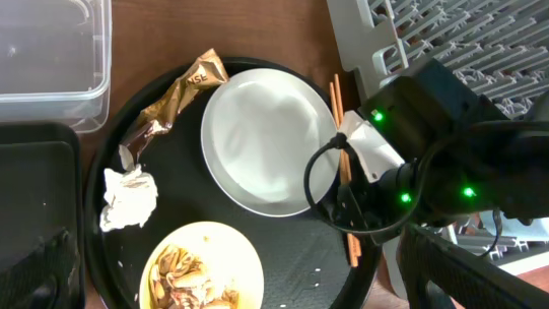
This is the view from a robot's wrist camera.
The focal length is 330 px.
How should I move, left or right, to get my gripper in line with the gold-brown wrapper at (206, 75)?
left
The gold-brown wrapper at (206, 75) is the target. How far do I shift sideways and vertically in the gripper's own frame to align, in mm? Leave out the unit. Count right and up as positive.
(-39, -45)
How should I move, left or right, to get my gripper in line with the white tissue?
left
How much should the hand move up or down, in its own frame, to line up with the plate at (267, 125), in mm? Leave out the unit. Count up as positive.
-116
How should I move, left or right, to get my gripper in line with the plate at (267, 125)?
right
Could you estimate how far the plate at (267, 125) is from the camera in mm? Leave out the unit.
431
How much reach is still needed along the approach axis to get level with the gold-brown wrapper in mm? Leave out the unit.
306
